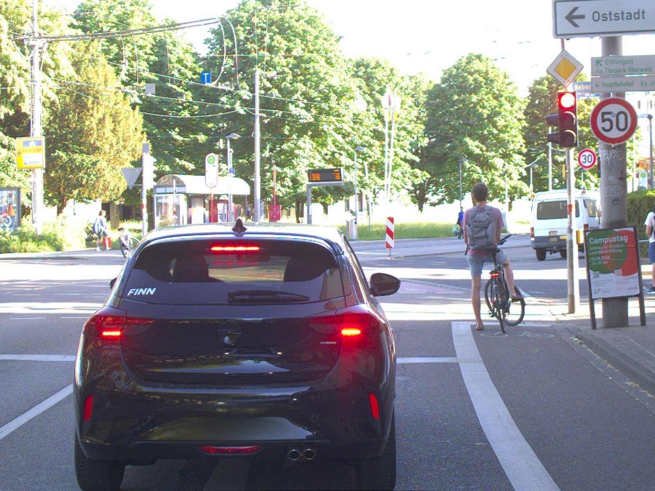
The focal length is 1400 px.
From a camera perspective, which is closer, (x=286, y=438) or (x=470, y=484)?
(x=286, y=438)

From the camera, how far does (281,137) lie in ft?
248

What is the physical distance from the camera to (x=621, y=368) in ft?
45.2

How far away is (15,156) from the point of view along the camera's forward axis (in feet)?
197

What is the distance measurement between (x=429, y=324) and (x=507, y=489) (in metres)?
11.0

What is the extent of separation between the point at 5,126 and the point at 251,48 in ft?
58.0

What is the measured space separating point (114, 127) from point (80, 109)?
1.93m

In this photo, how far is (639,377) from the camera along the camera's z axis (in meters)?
12.7

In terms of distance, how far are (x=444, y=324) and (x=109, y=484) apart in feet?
39.1

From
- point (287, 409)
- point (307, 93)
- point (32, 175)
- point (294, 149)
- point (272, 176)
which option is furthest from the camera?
point (294, 149)

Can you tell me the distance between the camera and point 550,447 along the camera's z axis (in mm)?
9091

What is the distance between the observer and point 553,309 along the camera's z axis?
72.1 ft

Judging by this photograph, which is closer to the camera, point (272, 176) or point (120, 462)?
point (120, 462)

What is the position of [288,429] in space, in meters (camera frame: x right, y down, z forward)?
(-0.19, 0.90, 6.91)

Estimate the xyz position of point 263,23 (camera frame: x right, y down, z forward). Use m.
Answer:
(-3.38, -11.70, 74.50)

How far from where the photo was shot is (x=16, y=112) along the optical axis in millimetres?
58661

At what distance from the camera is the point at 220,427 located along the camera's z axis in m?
6.89

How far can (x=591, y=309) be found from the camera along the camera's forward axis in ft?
69.8

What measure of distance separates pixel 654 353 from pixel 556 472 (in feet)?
19.7

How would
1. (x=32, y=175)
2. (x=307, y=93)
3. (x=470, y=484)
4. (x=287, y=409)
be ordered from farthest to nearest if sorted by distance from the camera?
(x=307, y=93)
(x=32, y=175)
(x=470, y=484)
(x=287, y=409)

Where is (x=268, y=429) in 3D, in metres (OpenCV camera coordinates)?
(-0.29, 0.90, 6.91)

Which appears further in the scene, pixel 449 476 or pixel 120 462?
pixel 449 476

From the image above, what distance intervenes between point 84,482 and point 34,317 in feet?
42.2
